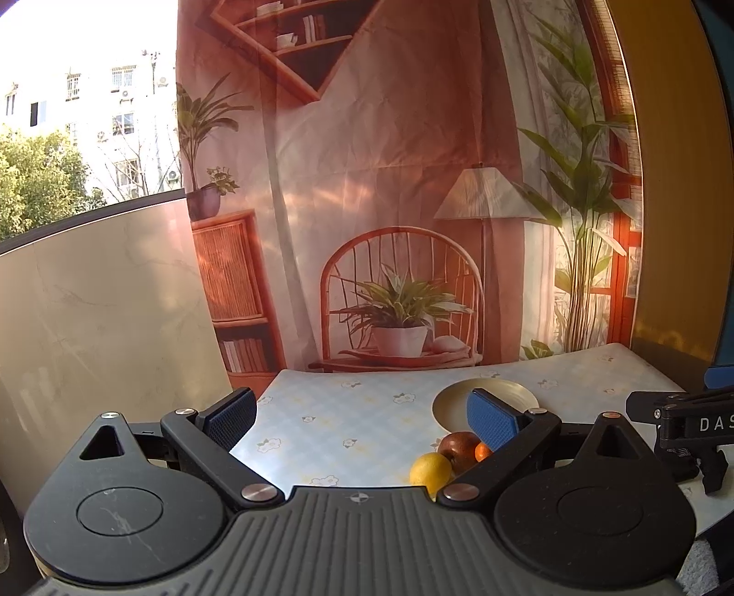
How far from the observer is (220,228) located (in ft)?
2.479

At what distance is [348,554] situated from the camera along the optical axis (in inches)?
1.74

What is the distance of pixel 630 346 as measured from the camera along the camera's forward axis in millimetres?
740

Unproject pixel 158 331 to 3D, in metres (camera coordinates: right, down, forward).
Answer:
(-0.606, 0.068, 0.904)

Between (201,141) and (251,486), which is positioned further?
(201,141)

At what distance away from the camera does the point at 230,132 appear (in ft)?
2.197

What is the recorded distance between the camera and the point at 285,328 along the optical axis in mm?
834

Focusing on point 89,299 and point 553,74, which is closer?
point 553,74

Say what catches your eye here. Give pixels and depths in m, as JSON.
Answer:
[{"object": "plate", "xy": [451, 404], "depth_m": 0.575}]

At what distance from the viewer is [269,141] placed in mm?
674

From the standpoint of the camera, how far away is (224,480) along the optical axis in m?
0.062

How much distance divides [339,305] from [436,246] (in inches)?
10.19

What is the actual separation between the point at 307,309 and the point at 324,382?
188 millimetres

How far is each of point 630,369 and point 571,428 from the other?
2.299 ft

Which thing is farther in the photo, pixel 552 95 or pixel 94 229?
pixel 94 229

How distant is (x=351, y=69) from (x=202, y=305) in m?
0.801

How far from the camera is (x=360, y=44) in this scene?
1.878 feet

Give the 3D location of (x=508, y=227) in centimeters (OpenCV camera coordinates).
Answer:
(32.9, -18.0, 69.3)
